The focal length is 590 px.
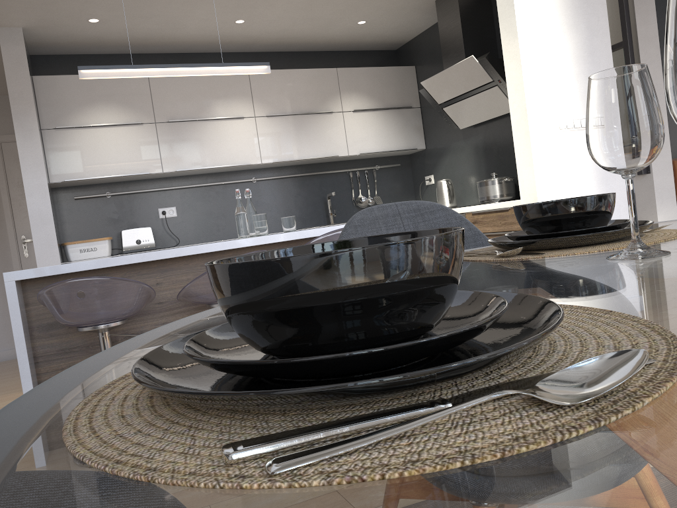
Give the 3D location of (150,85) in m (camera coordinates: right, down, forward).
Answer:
(-1.49, -1.34, 4.65)

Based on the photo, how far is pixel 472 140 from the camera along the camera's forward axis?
196 inches

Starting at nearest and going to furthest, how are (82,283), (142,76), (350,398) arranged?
(350,398) < (82,283) < (142,76)

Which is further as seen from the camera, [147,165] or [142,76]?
[147,165]

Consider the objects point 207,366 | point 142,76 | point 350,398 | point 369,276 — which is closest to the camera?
point 350,398

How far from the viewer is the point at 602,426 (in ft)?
0.72

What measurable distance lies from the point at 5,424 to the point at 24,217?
6032 millimetres

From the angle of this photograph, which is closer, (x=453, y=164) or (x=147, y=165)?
(x=147, y=165)

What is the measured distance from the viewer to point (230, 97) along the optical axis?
490cm

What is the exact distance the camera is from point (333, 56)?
562 centimetres

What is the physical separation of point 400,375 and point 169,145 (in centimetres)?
477

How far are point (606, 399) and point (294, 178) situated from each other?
530 cm

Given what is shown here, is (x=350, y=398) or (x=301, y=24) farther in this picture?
(x=301, y=24)

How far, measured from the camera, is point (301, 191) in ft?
18.0

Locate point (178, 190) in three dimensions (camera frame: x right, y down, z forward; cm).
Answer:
(-138, -55, 504)

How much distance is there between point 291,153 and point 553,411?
499 cm

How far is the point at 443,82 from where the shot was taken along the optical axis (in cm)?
464

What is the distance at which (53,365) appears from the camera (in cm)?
268

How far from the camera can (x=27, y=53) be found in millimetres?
4226

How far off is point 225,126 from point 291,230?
2.16 meters

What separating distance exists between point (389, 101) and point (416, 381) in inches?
215

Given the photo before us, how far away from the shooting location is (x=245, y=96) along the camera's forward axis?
4.96 metres

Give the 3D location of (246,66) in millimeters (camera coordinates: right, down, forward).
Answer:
(-507, -1037, 3244)
